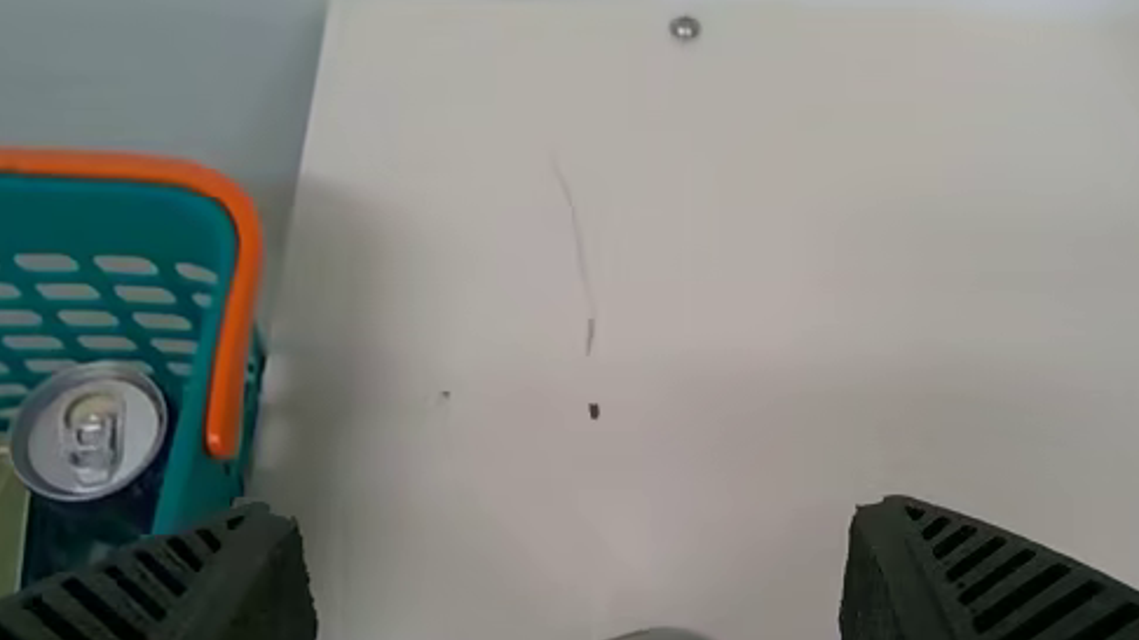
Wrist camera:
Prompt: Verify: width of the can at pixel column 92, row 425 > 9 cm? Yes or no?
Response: no

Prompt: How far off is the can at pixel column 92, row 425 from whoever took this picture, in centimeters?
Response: roughly 32.9 cm

